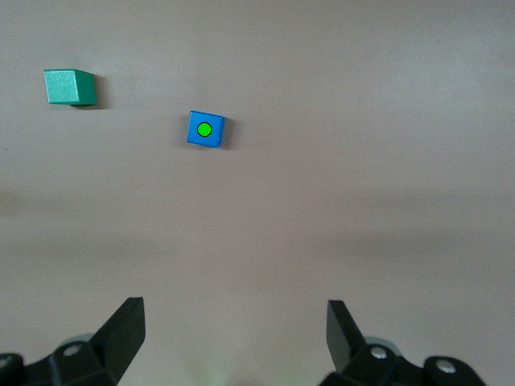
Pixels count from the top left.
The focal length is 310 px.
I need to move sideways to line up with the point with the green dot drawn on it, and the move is 7.0 cm to the left.
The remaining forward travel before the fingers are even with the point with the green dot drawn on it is 32.8 cm.
